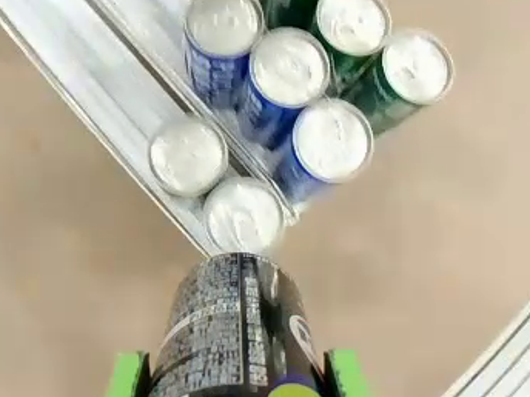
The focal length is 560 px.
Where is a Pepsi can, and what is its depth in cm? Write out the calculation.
Position in the image: (290, 63)
Opposite edges: (249, 61), (302, 106)
Span in pixels = sqrt((302 - 249)^2 + (106 - 61)^2) = 70 px
Physical span ≈ 4.3 cm
Distance = focal length * physical span / span in pixels = 560 * 4.3 / 70 = 34.4 cm
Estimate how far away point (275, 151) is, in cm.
44.0
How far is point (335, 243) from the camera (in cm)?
47.9
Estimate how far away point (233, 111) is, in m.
0.470
